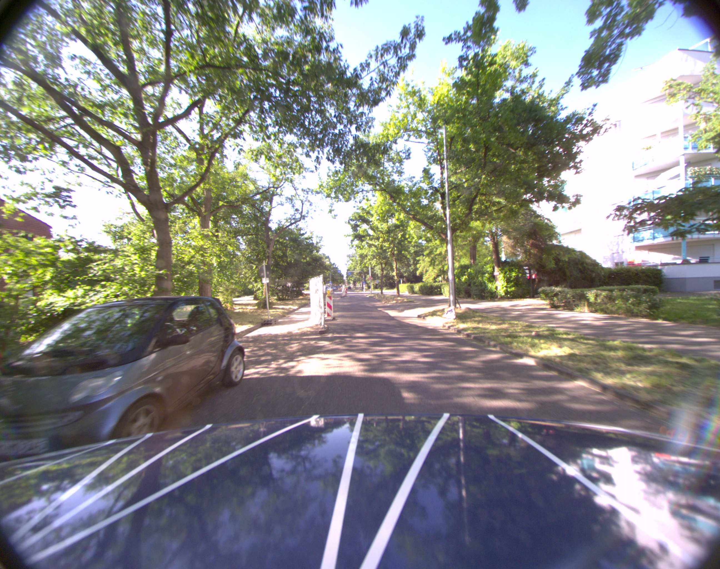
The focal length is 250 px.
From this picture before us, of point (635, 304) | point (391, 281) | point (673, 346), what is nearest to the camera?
point (673, 346)

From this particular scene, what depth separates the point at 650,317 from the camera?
28.2 feet

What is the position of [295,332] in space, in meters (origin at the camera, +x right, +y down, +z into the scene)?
(-2.52, 1.74, 9.74)

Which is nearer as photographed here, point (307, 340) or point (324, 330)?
point (307, 340)

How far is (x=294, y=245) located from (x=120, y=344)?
2173 cm

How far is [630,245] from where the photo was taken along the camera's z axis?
783 inches

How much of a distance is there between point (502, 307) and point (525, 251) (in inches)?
140

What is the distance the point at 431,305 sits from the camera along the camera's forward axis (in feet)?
60.6

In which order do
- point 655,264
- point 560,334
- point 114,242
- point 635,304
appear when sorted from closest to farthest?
1. point 560,334
2. point 635,304
3. point 655,264
4. point 114,242

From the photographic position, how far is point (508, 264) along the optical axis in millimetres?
17914

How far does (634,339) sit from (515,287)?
10956mm

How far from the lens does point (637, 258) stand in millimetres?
19230

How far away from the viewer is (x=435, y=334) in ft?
28.9

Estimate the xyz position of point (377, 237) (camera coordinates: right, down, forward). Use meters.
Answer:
(1.64, -5.06, 25.50)

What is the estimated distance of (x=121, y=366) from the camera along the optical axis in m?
2.57

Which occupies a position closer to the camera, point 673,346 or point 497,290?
point 673,346

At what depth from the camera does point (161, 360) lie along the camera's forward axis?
2.70m

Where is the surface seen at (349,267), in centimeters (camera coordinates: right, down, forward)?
(-368, -617, 7813)

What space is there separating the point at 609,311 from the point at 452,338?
24.2 feet

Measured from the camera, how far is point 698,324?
7.80 m

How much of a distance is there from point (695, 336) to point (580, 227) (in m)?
24.5

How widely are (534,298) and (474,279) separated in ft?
14.3

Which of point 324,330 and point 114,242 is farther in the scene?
point 114,242
